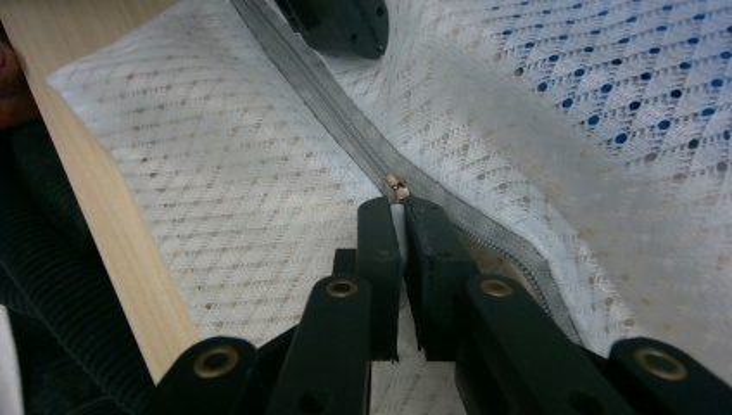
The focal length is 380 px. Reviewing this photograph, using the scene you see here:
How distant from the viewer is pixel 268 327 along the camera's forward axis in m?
0.109

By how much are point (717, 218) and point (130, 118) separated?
0.604ft

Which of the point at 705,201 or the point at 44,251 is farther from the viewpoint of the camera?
the point at 44,251

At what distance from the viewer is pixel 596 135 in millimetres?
109

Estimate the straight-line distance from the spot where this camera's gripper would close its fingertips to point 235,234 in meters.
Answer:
0.054

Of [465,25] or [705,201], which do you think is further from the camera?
[465,25]

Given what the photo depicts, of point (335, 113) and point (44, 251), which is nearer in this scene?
point (335, 113)

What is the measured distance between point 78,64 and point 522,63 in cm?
16.5

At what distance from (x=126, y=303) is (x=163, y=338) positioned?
0.019 metres

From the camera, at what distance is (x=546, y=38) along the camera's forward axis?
116 millimetres

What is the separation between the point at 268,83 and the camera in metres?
0.133

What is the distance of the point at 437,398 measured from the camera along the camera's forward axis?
0.303ft

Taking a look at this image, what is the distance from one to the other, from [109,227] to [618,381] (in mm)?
152

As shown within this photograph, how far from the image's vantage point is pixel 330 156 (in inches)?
4.34

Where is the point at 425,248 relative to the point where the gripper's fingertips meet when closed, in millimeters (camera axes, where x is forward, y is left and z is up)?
(-38, -3, -2)

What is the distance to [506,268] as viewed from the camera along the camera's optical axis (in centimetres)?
9.3

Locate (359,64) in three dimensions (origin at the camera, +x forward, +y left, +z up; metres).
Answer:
(0.126, 0.002, 0.048)

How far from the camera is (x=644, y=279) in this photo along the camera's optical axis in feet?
0.310

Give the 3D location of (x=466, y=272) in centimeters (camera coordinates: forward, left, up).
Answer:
(7.1, -1.9, -1.2)

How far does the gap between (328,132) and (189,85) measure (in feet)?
0.191

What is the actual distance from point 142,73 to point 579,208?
0.155m

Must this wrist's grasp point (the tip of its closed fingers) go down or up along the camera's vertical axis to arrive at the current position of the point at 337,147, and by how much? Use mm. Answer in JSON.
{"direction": "up", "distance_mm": 24}

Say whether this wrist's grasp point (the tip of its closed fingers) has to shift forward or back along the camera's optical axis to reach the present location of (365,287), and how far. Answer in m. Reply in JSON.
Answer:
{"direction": "back", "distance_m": 0.047}

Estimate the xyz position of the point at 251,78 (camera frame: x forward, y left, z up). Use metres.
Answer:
(0.134, 0.041, 0.046)

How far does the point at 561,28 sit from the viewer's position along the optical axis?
11.6cm
